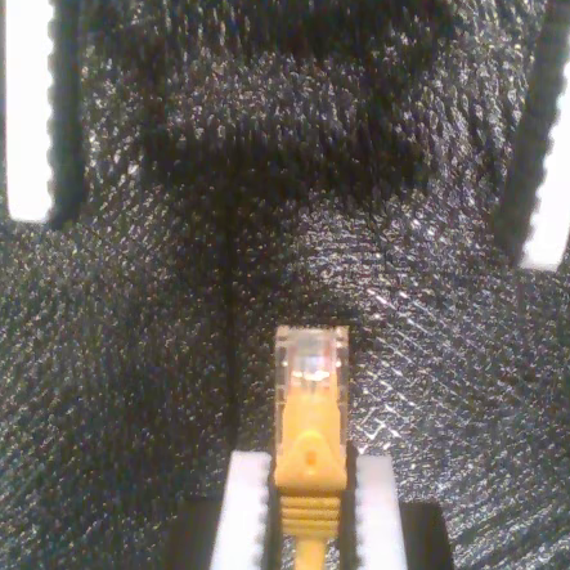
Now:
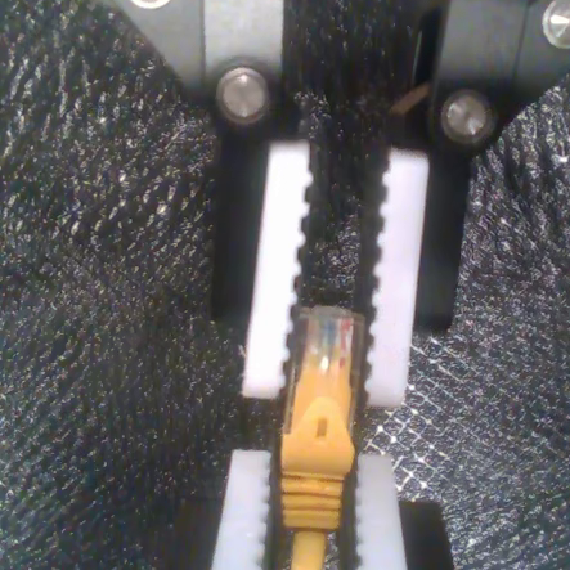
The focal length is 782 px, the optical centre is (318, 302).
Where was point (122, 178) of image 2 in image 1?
[93, 138]
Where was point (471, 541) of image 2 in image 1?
[441, 486]
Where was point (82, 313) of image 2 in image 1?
[56, 273]
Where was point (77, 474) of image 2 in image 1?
[55, 432]
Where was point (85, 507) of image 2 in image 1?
[64, 464]
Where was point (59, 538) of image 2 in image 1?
[39, 495]
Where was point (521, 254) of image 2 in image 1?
[486, 208]
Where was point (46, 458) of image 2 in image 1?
[24, 417]
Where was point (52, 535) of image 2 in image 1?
[31, 493]
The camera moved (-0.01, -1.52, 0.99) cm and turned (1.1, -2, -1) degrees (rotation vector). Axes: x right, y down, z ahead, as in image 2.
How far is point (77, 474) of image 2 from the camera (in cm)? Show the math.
In image 1: (55, 432)
Lens distortion: small
Corrected for the turn = (55, 432) rotated by (-1.1, 2, 1) degrees = (82, 442)
Parallax in y = 442 - 474 = -32 px
Pixels from centre = 442 - 302 = 140 px
Depth = (focal length × move down - pixels from centre × move ahead) / parallax = (782 × (-1.52) - 140 × 0.99) / (-32) = (-1188.64 - 138.6) / (-32) = -1327.24 / (-32) = 41.5 cm
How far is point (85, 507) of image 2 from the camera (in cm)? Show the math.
In image 1: (64, 464)
Lens distortion: small
Corrected for the turn = (64, 464) rotated by (-1.1, 2, 1) degrees = (90, 474)
Parallax in y = 474 - 507 = -33 px
Pixels from centre = 474 - 302 = 172 px
Depth = (focal length × move down - pixels from centre × move ahead) / parallax = (782 × (-1.52) - 172 × 0.99) / (-33) = (-1188.64 - 170.28) / (-33) = -1358.92 / (-33) = 41.2 cm
